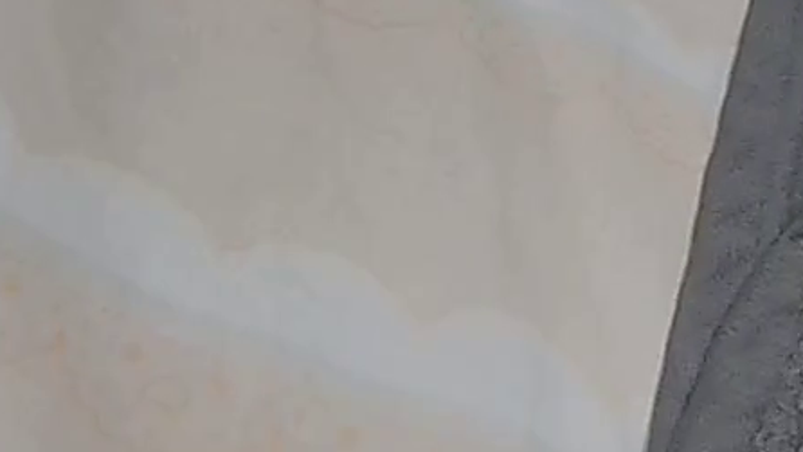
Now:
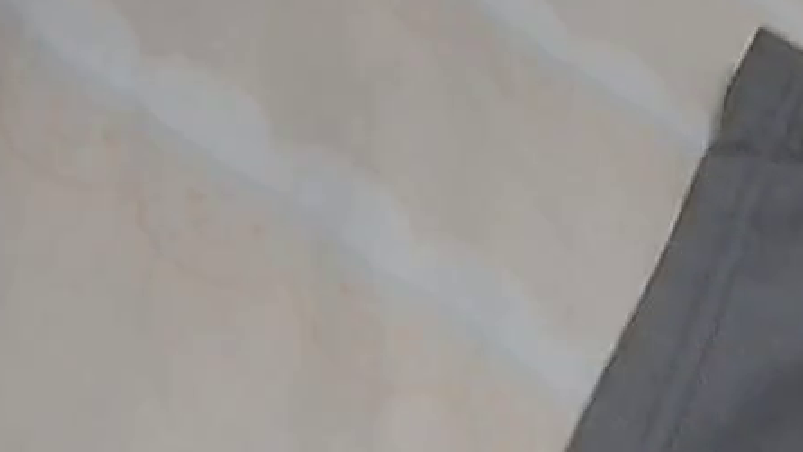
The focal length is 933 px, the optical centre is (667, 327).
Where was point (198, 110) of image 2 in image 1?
out of view
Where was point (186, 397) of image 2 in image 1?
[381, 121]
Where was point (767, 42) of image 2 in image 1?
out of view
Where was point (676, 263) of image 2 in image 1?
out of view
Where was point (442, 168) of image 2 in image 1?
out of view
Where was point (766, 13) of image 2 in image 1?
out of view
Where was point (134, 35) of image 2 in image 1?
out of view
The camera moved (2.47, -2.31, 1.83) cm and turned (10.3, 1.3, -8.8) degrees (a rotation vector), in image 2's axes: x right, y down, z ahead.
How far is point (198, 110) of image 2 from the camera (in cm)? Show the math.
In image 1: out of view, so can't triangulate
Depth by eye ≈ 14.9 cm
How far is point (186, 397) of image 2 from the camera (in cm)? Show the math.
In image 1: (381, 121)
Lens distortion: too large to triangulate
Depth by eye ≈ 12.4 cm
